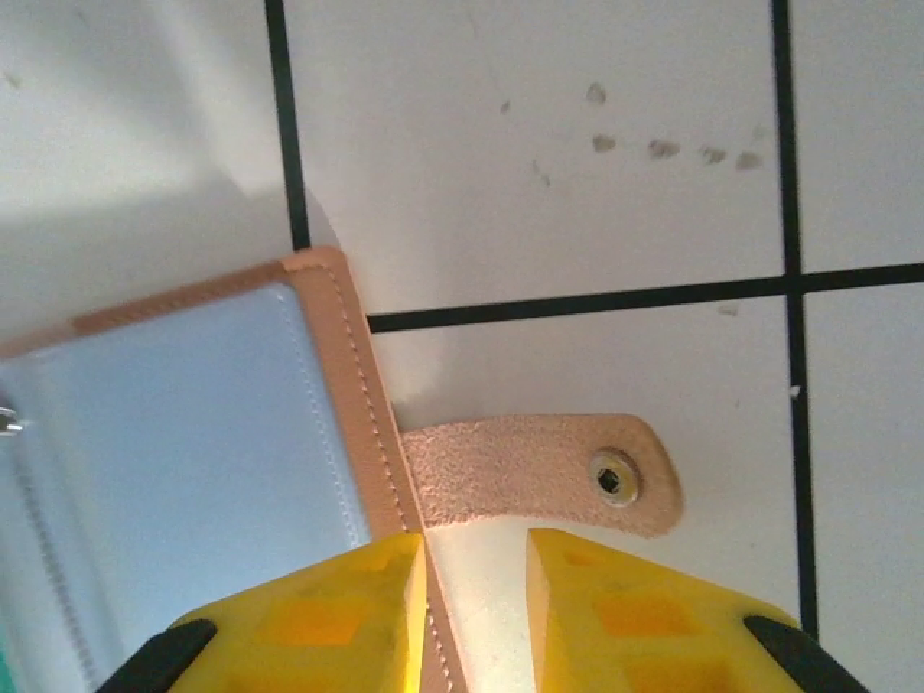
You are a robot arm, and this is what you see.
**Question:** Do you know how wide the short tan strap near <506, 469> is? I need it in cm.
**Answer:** 2.2 cm

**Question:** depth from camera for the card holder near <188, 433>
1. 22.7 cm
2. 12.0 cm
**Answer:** 2

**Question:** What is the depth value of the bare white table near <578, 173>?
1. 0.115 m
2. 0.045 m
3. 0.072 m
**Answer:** 1

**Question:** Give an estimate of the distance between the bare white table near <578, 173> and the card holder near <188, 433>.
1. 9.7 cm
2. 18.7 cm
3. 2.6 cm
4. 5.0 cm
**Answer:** 1

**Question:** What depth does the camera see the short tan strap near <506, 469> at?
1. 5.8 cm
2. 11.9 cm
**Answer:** 2

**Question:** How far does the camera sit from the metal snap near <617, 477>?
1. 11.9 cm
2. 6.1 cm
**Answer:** 1

